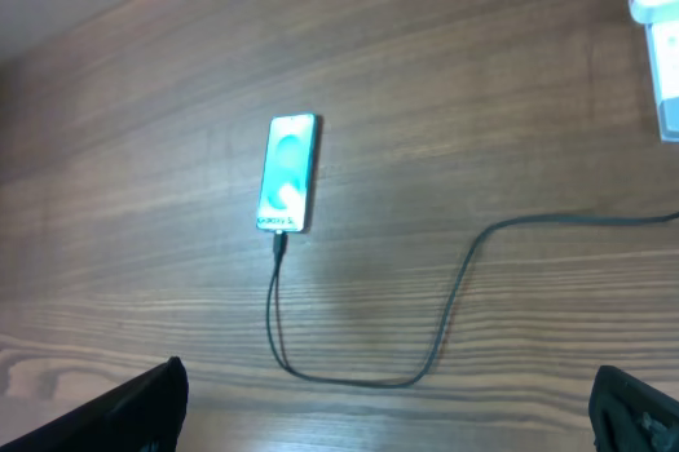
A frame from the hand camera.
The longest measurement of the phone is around 0.145 m.
